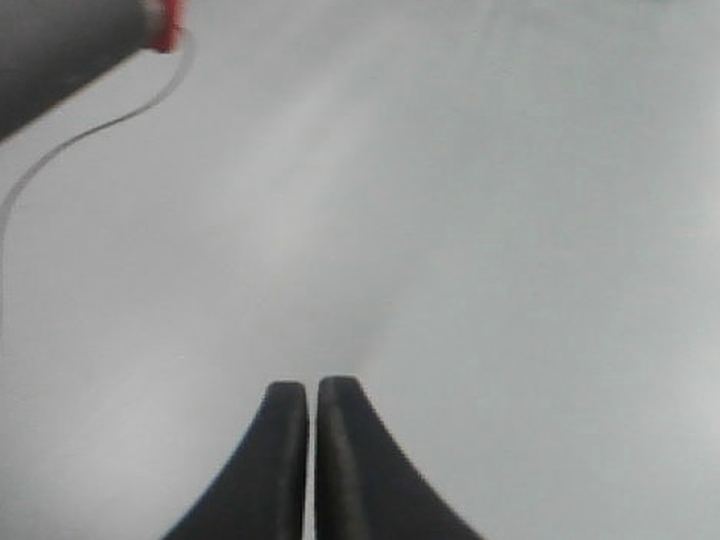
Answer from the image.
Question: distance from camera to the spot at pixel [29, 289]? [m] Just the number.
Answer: 1.36

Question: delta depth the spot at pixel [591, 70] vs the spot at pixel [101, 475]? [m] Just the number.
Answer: 1.19

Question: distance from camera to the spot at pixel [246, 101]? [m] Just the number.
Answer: 1.88

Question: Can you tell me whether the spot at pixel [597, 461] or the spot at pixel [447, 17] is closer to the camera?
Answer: spot at pixel [597, 461]

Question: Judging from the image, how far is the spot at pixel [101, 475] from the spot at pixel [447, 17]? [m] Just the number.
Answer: 1.81

